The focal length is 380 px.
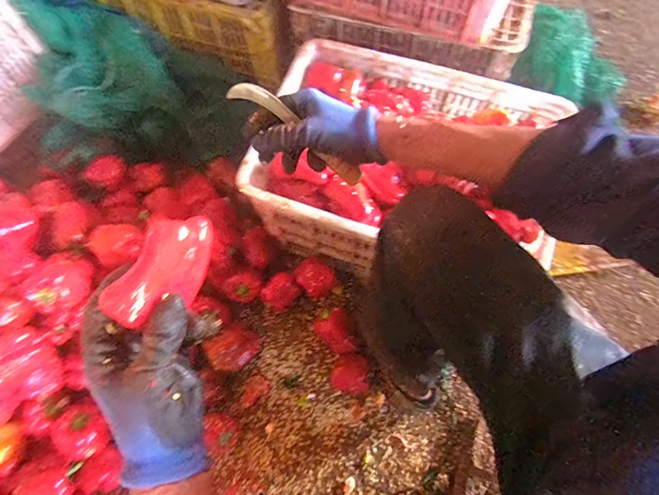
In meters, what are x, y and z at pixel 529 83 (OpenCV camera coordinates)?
(0.523, -0.427, 0.998)

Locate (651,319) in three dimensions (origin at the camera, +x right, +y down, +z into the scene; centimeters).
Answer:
(69.2, 15.5, 82.3)

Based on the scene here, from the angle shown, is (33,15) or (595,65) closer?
(33,15)

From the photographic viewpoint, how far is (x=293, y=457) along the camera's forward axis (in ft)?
2.525

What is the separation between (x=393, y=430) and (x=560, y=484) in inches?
16.75

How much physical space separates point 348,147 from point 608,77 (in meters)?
1.016

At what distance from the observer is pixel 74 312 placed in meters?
0.698

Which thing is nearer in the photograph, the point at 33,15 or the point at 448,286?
the point at 448,286

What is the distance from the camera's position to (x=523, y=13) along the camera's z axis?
0.803 meters

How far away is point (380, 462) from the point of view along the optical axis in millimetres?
758

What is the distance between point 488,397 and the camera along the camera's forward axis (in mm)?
429

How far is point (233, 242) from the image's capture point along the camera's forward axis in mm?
848

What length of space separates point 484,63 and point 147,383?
86.5 cm

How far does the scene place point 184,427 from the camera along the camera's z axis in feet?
0.972

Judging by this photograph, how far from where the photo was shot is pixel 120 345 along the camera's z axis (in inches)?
12.24

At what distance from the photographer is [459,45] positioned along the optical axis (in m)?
0.768

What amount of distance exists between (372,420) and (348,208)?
0.448 meters

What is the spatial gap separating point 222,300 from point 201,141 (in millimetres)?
411

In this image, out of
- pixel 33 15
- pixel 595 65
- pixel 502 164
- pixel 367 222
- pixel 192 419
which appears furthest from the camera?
pixel 595 65

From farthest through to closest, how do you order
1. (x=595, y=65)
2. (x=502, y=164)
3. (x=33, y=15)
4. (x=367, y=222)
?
(x=595, y=65), (x=33, y=15), (x=367, y=222), (x=502, y=164)

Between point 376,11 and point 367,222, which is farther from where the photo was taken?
point 376,11

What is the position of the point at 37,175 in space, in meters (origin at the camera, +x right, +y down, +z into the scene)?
(-0.827, -0.205, 1.083)

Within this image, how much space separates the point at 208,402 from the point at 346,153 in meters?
0.596
